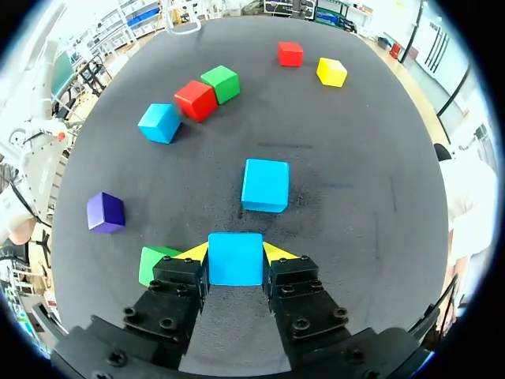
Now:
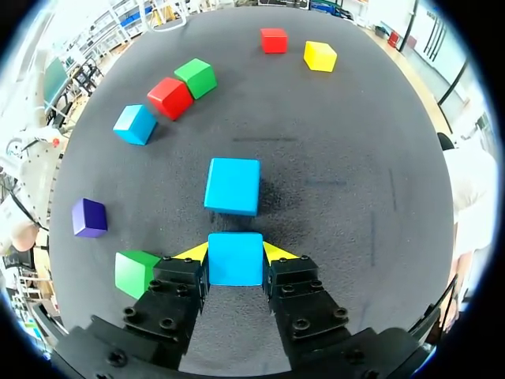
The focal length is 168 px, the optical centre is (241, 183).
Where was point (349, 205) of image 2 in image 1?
[356, 205]
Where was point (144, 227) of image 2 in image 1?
[168, 223]
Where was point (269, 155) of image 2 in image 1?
[290, 159]
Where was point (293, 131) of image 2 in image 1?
[309, 140]
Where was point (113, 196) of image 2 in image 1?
[133, 191]
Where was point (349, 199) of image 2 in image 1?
[357, 200]
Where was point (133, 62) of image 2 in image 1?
[149, 62]
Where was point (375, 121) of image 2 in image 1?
[379, 133]
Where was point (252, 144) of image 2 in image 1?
[275, 149]
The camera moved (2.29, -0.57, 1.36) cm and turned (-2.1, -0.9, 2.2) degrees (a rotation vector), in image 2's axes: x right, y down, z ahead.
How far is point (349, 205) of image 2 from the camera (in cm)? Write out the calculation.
Match in image 1: (356, 205)
Lens distortion: too large to triangulate
Depth by eye ≈ 11.0 cm
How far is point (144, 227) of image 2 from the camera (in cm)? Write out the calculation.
Match in image 1: (168, 223)
Lens distortion: too large to triangulate
Depth by eye ≈ 12.1 cm
